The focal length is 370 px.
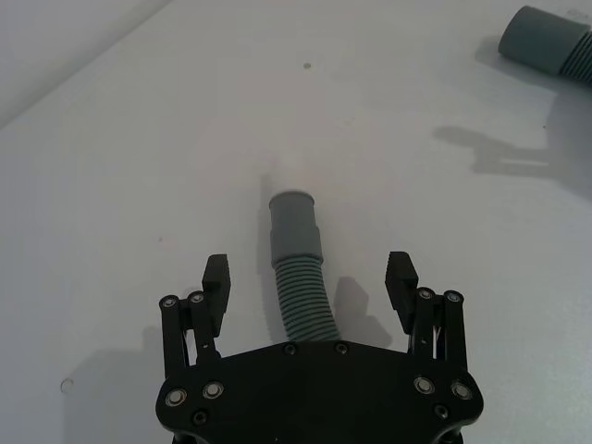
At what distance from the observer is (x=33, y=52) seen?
0.271 meters

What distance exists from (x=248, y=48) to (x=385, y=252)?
0.601 ft

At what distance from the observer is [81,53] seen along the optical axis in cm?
28.8

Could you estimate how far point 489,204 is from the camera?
20.2cm

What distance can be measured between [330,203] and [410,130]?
7.1cm

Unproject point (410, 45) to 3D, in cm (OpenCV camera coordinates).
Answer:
(8.3, -12.7, 25.9)

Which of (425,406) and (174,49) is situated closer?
(425,406)

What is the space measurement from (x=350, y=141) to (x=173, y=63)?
14.7 cm

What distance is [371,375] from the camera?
3.91 inches

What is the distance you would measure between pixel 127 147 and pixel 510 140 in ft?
0.789

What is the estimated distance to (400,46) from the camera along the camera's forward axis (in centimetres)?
26.0

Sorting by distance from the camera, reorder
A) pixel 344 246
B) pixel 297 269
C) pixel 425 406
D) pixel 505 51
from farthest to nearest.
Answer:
1. pixel 505 51
2. pixel 344 246
3. pixel 297 269
4. pixel 425 406

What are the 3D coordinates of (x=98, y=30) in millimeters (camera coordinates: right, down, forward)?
(-159, -156, 291)

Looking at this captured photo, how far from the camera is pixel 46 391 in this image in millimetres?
180

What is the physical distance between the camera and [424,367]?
10.3 cm

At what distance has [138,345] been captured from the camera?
188 mm

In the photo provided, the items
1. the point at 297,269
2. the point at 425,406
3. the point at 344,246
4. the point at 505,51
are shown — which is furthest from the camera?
the point at 505,51

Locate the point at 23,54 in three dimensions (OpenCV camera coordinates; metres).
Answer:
(-0.202, -0.125, 0.267)

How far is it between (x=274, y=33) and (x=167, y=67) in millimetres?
83

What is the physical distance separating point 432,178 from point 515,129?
0.214ft

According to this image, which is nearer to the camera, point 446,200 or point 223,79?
point 446,200

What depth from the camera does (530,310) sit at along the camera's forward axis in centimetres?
17.6

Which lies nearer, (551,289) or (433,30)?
(551,289)
